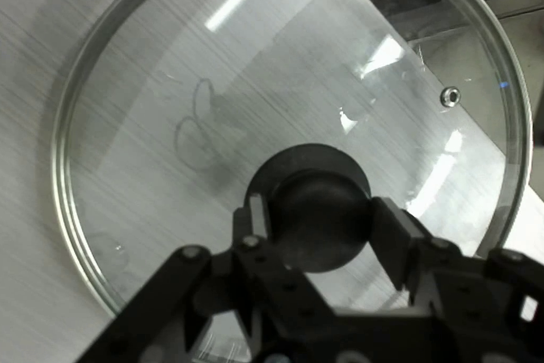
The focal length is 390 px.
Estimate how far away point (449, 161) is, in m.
0.251
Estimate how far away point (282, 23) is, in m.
0.217
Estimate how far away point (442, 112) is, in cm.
24.2
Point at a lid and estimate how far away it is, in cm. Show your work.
Location: (226, 73)
Opposite edges: (52, 161), (524, 88)
Span in pixels = sqrt((524 - 52)^2 + (161 - 88)^2) = 478 px
True span ≈ 24.9 cm
Distance from the camera = focal length * true span / span in pixels = 390 * 24.9 / 478 = 20.3 cm
